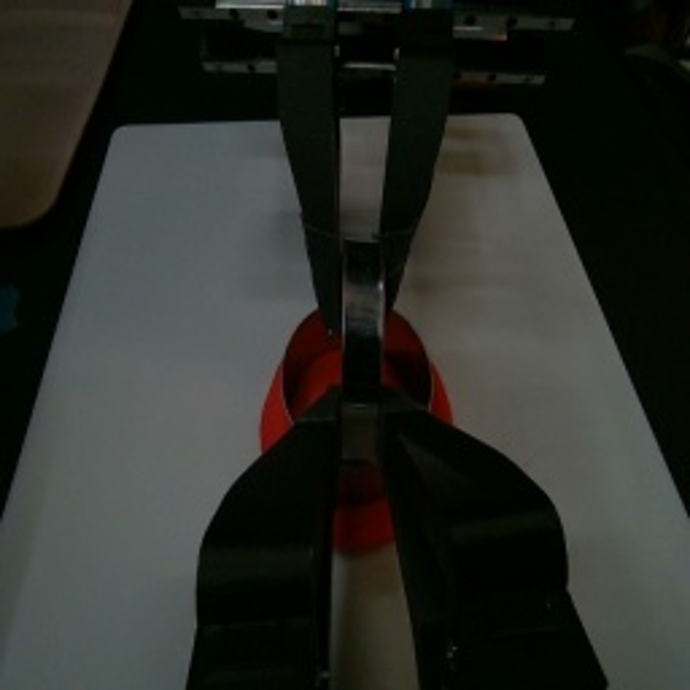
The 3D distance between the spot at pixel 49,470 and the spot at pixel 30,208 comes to 4.5 in.
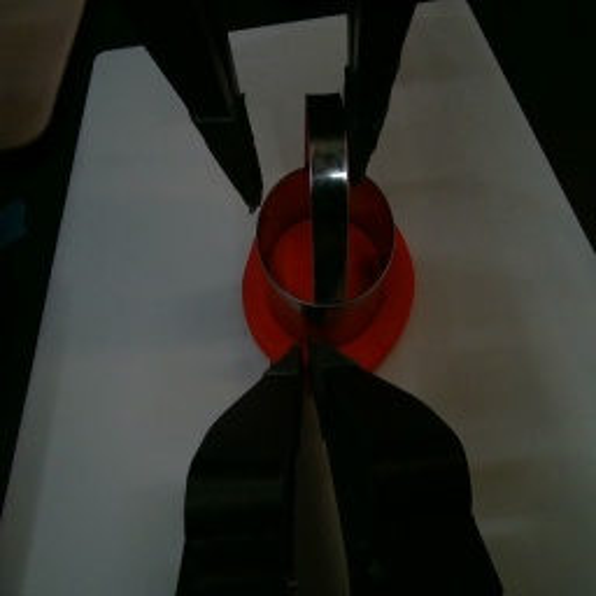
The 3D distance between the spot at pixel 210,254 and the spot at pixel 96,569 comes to 4.3 in.
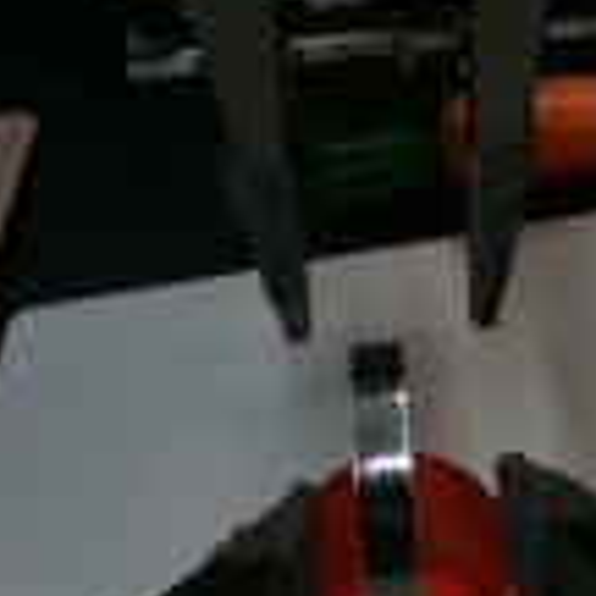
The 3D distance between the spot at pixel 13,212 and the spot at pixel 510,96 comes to 10.3 in.
